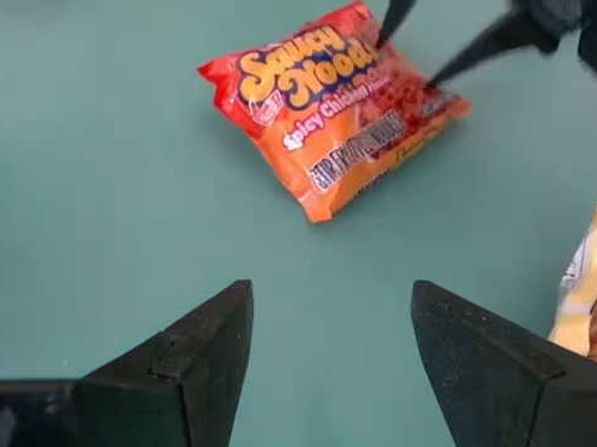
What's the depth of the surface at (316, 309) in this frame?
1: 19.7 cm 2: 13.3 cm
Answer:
1
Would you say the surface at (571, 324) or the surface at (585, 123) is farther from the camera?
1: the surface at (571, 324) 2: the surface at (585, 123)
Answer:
2
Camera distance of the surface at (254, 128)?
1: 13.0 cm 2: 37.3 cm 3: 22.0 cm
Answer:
3
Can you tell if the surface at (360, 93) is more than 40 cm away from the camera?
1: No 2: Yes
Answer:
1
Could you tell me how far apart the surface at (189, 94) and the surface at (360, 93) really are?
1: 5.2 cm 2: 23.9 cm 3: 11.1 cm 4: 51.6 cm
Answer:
3
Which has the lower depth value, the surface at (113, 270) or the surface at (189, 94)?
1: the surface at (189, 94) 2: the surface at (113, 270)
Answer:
2
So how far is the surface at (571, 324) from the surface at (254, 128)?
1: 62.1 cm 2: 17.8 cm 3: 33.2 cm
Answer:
2
